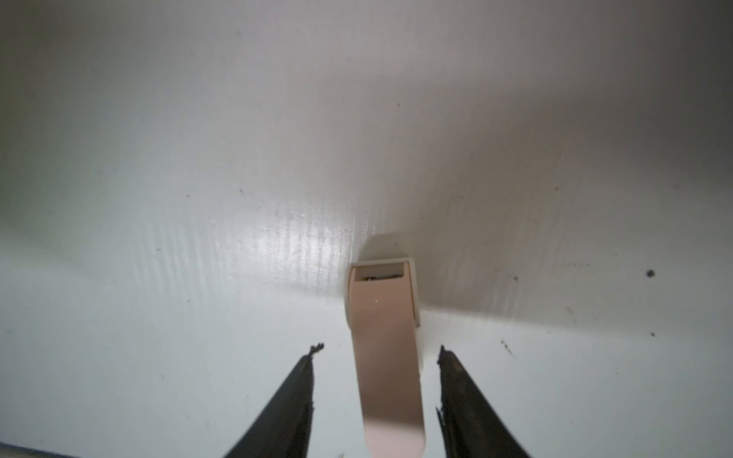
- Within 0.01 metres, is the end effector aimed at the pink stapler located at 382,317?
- no
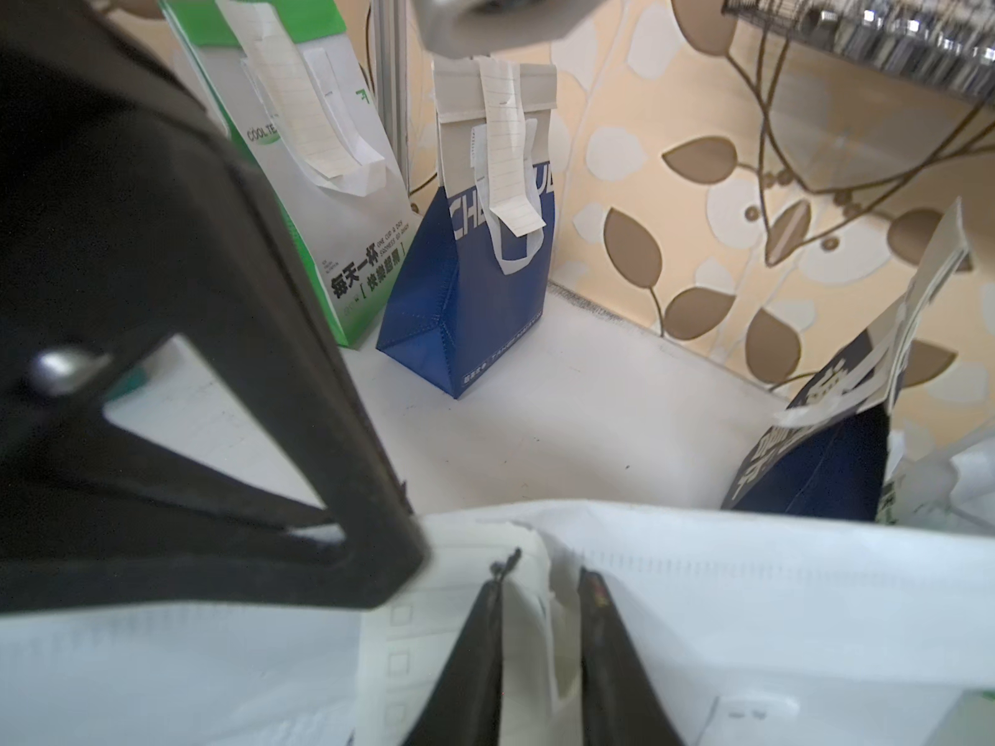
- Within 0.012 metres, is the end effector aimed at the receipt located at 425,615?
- no
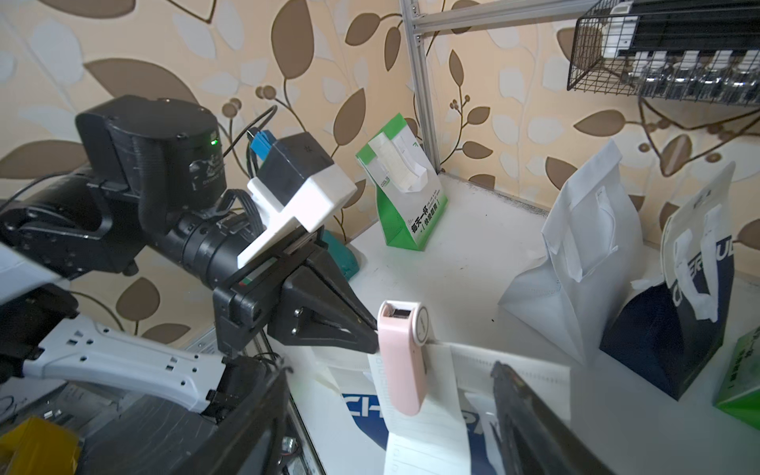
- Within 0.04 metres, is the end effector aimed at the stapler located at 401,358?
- no
